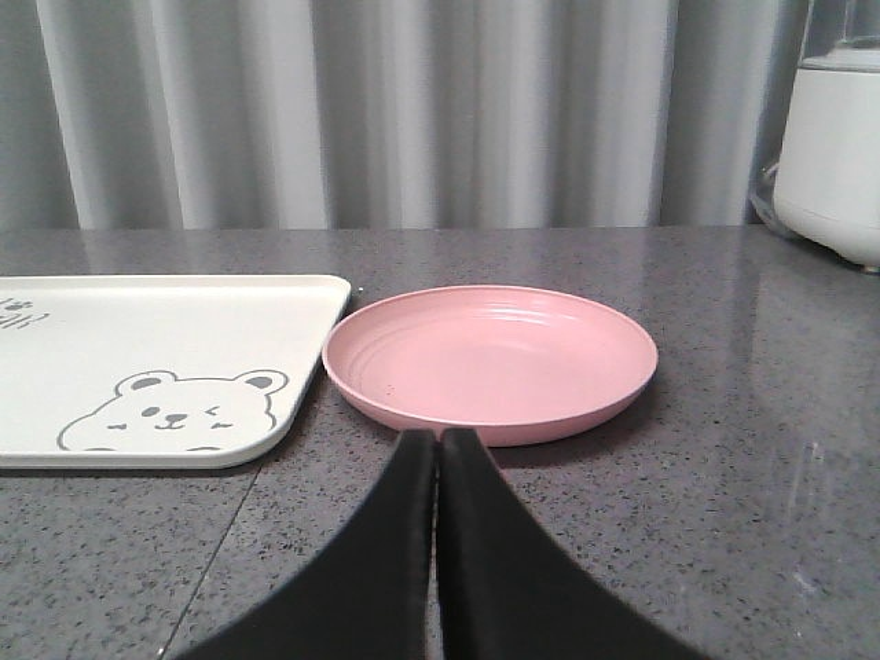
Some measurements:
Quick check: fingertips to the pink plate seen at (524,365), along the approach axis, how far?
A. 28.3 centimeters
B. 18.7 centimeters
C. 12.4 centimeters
A. 28.3 centimeters
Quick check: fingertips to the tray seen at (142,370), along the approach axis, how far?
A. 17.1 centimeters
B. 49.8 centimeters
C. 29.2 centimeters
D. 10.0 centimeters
C. 29.2 centimeters
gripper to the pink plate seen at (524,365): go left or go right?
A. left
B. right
B. right
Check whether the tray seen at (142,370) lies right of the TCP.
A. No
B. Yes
A. No
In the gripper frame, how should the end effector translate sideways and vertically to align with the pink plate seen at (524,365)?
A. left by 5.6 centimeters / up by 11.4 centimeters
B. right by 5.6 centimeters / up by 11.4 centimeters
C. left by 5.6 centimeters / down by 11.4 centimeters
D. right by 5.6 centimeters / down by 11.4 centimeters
D. right by 5.6 centimeters / down by 11.4 centimeters
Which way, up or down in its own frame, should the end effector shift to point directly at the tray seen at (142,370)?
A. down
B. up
A. down
